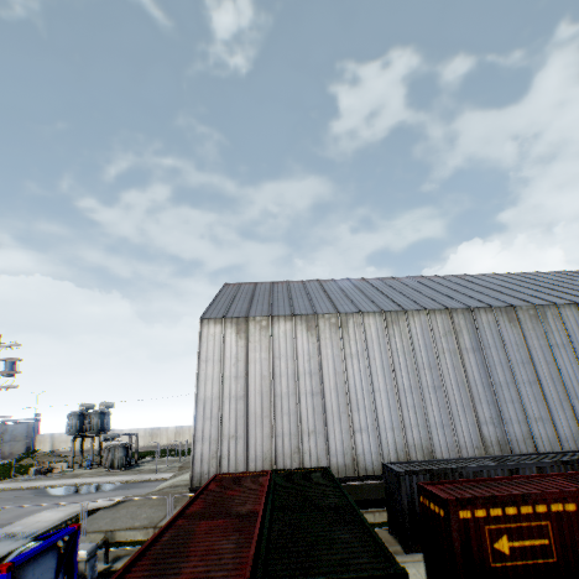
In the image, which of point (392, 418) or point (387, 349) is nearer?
point (392, 418)

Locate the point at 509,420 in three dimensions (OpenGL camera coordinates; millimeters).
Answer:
(12557, -7543, -21734)

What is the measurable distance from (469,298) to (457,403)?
8766 mm

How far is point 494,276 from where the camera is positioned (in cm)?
3660

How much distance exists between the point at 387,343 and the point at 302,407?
659 cm

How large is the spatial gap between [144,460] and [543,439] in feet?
152

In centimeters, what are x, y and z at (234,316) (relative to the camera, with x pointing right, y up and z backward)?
(-345, -182, -2523)

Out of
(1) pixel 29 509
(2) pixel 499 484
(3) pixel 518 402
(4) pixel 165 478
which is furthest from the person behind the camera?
(4) pixel 165 478

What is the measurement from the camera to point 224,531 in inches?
375

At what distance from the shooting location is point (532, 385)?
22.7 meters

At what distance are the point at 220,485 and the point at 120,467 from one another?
3285cm

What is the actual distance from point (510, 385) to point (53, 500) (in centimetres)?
3364

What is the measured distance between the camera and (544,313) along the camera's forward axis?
25.1m

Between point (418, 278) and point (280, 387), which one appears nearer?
point (280, 387)

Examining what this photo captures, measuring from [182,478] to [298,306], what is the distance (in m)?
18.1

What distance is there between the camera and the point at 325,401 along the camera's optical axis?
22295 mm

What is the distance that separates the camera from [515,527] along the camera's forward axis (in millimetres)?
10624

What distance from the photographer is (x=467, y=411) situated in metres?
22.0

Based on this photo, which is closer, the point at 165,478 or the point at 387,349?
the point at 387,349

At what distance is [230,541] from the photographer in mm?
8754

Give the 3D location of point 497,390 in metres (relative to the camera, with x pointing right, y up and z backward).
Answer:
(12.33, -6.05, -22.59)

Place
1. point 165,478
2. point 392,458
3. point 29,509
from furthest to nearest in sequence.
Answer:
point 165,478, point 29,509, point 392,458

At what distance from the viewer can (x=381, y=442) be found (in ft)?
69.4
